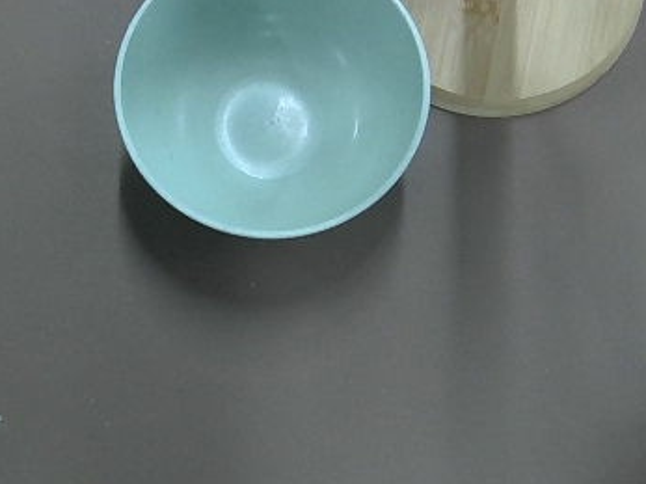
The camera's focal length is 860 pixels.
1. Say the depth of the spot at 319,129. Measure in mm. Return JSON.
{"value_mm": 412}
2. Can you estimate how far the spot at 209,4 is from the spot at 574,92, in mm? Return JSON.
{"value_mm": 180}
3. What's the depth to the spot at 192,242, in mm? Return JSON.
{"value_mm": 408}
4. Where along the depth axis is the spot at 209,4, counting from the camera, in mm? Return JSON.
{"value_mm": 390}
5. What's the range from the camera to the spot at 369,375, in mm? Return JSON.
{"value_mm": 402}
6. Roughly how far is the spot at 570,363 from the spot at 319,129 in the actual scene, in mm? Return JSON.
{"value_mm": 159}
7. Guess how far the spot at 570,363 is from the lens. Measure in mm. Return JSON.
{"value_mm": 409}
